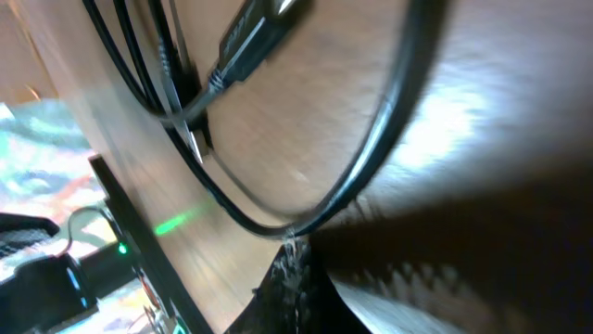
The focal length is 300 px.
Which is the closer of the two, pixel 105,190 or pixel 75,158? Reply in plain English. pixel 105,190
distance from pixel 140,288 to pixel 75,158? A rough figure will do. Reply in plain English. Around 68 centimeters, point to point.
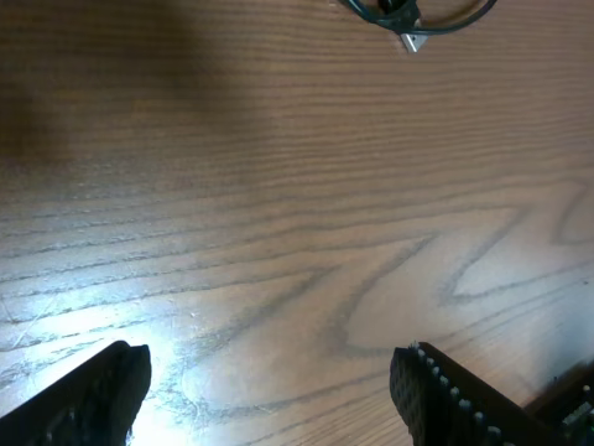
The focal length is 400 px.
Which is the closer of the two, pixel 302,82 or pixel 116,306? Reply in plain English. pixel 116,306
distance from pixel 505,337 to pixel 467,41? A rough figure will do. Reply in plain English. Around 23 centimeters, point to point.
